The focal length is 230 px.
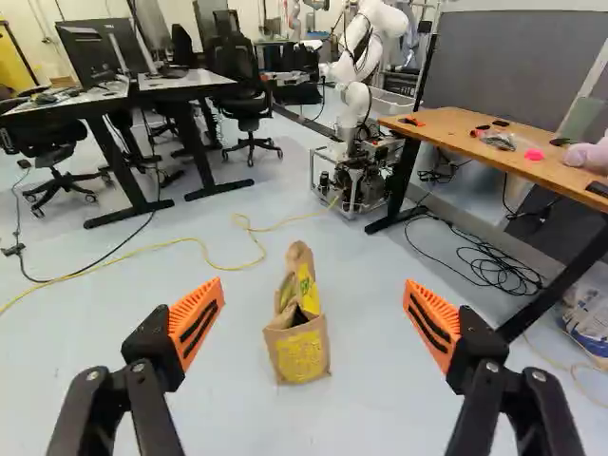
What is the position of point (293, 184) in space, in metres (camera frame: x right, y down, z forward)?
(-0.179, -0.481, 2.092)

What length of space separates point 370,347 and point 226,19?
7.163ft

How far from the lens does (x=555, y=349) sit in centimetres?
96.1

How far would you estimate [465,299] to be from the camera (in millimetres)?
1158

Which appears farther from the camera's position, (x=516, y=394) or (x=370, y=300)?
(x=370, y=300)

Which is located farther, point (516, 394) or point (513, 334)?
point (513, 334)

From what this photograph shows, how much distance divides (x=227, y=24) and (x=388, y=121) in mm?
1351

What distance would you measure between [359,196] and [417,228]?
472mm

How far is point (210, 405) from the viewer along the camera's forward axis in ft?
2.71

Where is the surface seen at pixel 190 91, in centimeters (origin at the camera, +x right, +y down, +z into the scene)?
(-66.1, -78.8, 121.9)

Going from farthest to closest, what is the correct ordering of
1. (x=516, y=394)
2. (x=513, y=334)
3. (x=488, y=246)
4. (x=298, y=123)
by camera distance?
(x=298, y=123) > (x=488, y=246) > (x=513, y=334) > (x=516, y=394)

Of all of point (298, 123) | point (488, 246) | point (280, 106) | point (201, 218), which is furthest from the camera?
point (280, 106)

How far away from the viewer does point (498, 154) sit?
0.81m

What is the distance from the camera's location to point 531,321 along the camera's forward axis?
3.281 ft

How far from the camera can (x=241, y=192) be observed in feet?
6.52

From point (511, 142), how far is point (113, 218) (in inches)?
93.31

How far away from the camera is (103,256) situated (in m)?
1.40

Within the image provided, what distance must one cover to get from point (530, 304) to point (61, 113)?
2.28 m

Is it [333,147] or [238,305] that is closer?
[238,305]

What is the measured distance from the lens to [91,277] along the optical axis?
4.154 feet

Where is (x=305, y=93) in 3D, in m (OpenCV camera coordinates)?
(-0.144, -2.891, 4.564)

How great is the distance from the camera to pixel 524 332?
102.1 centimetres

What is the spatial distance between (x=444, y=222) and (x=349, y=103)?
41.51 inches
